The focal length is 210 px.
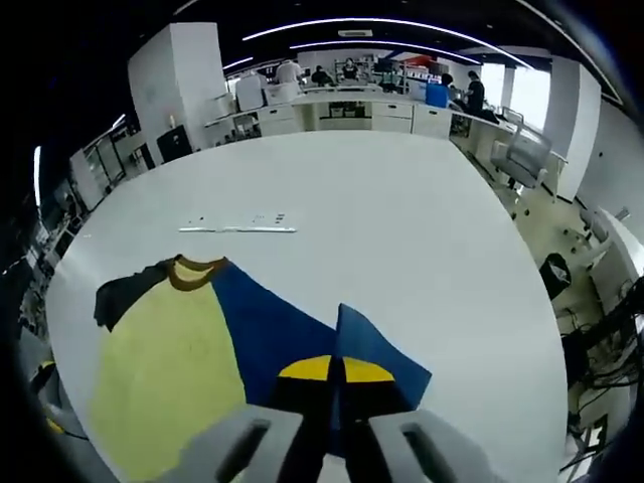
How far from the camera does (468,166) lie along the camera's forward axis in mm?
511

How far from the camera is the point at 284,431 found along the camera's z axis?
0.158 feet

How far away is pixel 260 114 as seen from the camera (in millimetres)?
1692

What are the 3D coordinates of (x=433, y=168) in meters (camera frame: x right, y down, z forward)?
(0.273, -0.243, 0.490)

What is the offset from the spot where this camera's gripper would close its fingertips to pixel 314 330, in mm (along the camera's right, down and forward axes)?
(-32, 27, 105)

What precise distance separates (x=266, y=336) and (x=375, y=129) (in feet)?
6.938

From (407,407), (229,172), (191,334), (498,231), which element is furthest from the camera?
(229,172)

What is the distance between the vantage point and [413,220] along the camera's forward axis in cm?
35.0

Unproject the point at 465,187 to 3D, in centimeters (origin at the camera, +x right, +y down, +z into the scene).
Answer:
(32.6, -17.4, 42.5)

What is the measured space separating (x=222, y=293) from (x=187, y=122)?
2593 millimetres

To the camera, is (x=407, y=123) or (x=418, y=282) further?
(x=407, y=123)

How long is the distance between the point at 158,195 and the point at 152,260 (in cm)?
41.1

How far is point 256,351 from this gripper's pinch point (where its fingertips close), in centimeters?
14.2

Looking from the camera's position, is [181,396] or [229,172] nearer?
[181,396]

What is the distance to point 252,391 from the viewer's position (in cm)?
18.4

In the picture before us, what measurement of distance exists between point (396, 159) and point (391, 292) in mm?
430

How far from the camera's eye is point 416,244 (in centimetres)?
31.3

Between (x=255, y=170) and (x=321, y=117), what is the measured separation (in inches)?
159.88

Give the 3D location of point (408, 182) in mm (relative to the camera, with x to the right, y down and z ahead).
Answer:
(172, -173, 439)

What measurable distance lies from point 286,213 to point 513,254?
17.19 inches

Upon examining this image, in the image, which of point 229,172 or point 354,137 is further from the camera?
point 354,137

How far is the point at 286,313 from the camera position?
0.816ft

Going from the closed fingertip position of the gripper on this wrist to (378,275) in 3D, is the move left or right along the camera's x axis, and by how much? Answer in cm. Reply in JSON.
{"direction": "right", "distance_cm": 5.2}

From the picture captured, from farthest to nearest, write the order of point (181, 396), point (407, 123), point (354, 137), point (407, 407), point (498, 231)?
point (407, 123) > point (354, 137) > point (498, 231) > point (181, 396) > point (407, 407)

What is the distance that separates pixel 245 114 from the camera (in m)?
1.705

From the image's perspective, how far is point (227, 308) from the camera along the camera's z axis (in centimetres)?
25.4

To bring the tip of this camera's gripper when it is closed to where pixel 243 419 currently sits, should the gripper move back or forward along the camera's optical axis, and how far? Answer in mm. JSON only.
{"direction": "back", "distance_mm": 77}
